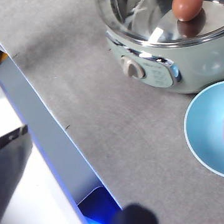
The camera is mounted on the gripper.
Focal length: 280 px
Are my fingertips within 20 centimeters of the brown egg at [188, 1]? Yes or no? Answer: no
